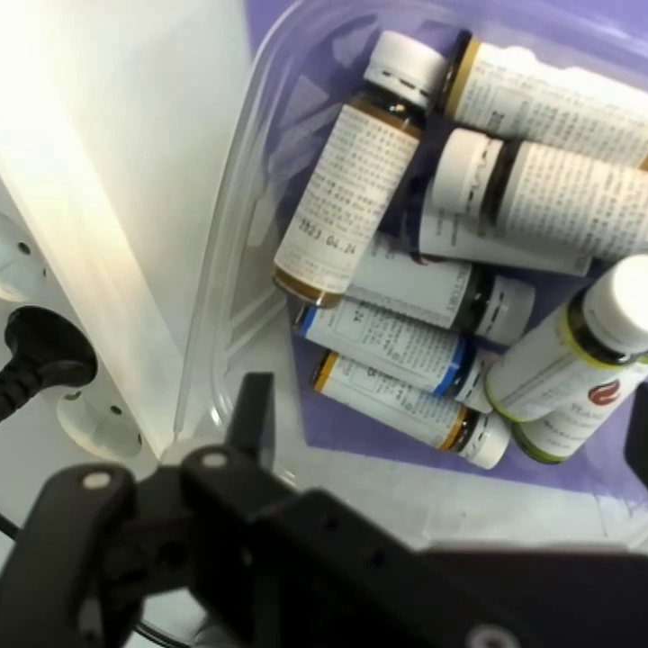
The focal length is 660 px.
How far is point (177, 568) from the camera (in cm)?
11.5
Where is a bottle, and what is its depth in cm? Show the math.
Location: (373, 140)
Opposite edges: (298, 297), (420, 43)
Apparent size = √((420 - 298)² + (297 - 43)²) = 282 px
Actual size ≈ 7.6 cm
Depth = focal length × actual size / apparent size = 660 × 7.6 / 282 = 17.8 cm
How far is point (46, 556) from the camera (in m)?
0.090
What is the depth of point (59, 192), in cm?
23.7
